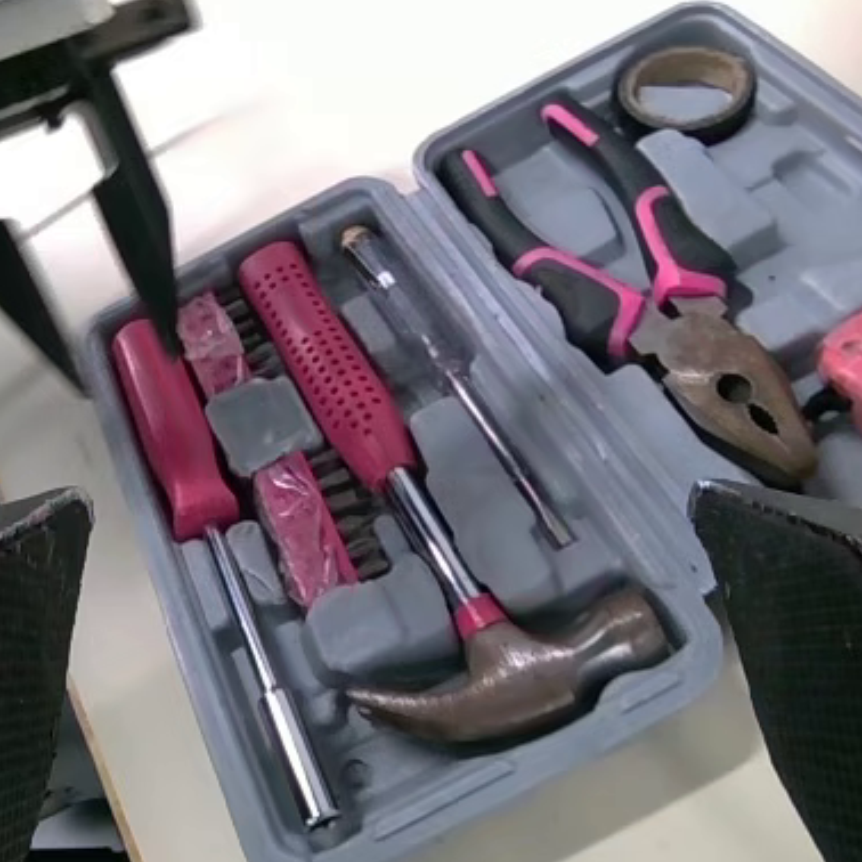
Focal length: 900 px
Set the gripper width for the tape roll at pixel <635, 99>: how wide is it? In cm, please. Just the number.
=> 4.4
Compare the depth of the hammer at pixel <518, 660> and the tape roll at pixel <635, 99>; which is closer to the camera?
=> hammer
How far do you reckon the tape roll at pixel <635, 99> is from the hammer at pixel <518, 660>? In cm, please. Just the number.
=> 19.7
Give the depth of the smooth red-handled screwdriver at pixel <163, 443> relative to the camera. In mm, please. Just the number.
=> 270
